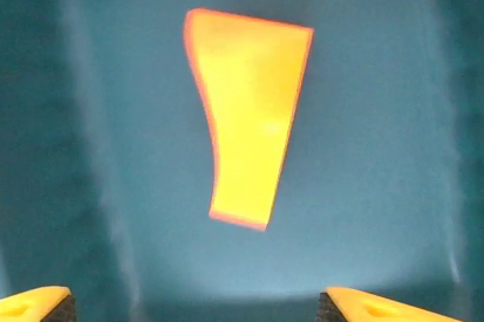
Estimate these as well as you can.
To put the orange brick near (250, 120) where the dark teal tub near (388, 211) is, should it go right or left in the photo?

right

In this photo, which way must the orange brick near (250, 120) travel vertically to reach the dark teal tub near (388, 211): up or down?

down

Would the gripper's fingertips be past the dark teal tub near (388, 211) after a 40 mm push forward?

no

